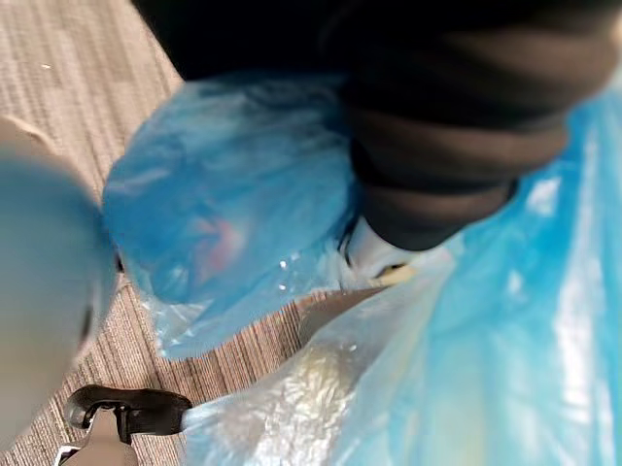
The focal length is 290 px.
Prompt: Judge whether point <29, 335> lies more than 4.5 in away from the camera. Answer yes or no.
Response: no

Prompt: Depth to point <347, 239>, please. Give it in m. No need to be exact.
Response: 0.09 m

